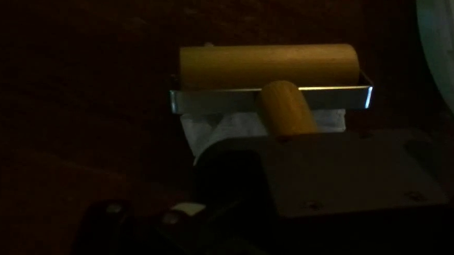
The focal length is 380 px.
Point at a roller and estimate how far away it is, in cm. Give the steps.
Position in the image: (275, 71)
Endpoints: (182, 92), (356, 89)
Apparent span = √((356 − 182)² + (92 − 89)²) = 174 px
Actual span ≈ 9.8 cm
Distance from the camera = focal length × actual span / apparent span = 380 × 9.8 / 174 = 21.4 cm
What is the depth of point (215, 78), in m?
0.21
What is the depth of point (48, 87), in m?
0.26
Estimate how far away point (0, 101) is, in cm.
25.2
